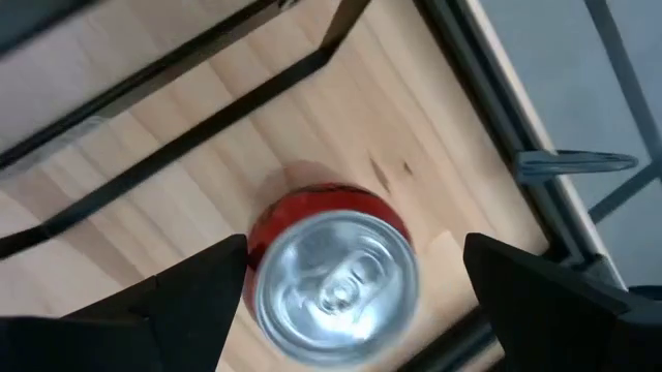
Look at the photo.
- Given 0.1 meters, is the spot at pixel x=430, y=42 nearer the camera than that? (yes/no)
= no
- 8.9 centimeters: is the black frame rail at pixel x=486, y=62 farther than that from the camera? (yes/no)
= yes
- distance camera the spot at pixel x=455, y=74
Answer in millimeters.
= 235
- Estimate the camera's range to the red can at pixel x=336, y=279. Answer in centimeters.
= 11.1
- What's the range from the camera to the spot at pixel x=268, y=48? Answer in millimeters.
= 210
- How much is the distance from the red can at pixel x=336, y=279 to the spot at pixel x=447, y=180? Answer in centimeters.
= 16.3
